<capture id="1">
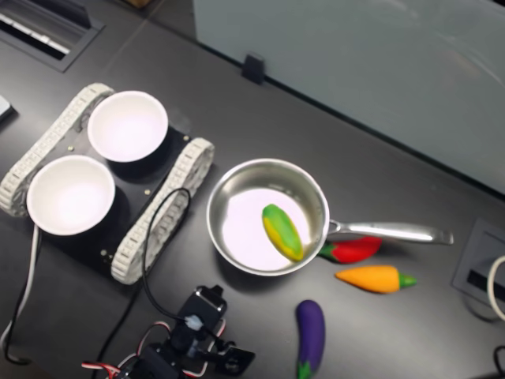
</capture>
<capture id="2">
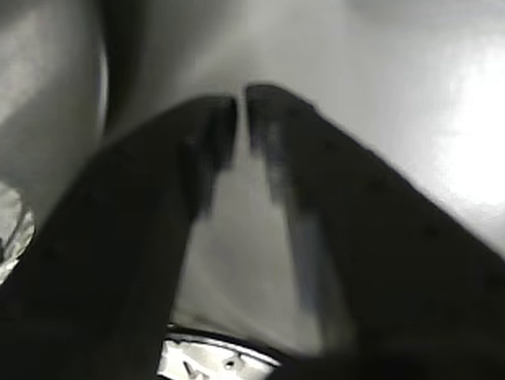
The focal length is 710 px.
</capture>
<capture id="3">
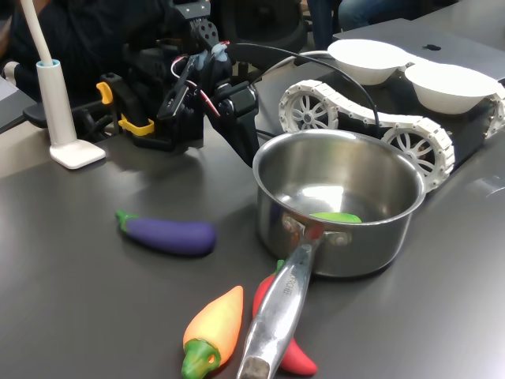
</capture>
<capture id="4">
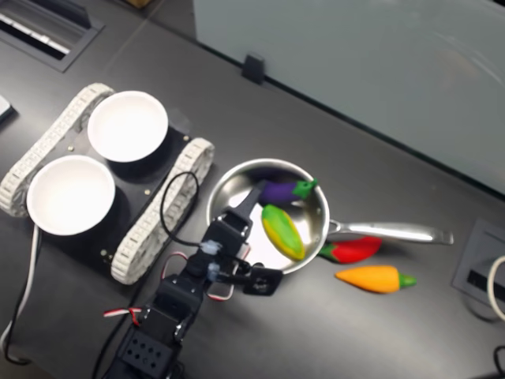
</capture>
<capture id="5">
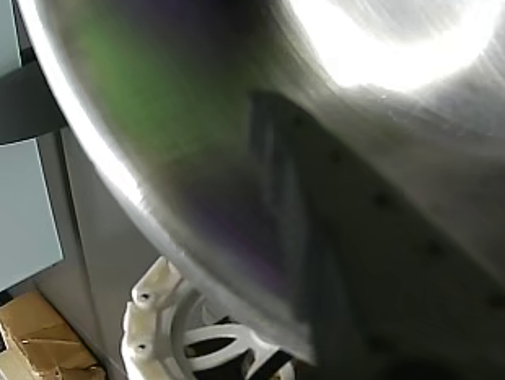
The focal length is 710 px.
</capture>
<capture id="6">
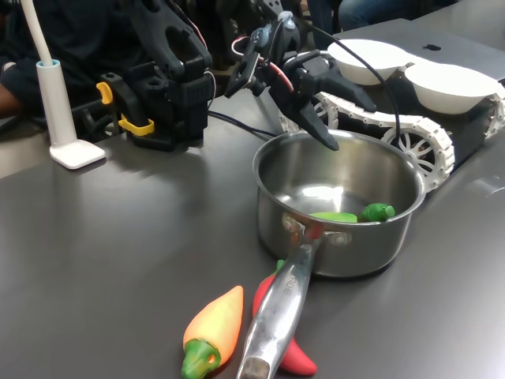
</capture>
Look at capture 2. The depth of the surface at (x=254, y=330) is 24.8cm.
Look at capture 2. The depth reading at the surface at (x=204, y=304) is 25.6cm.
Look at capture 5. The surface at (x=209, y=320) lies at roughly 28.3cm from the camera.
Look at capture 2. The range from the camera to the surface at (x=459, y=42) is 13.0cm.
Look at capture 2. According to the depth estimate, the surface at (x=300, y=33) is 15.2cm from the camera.
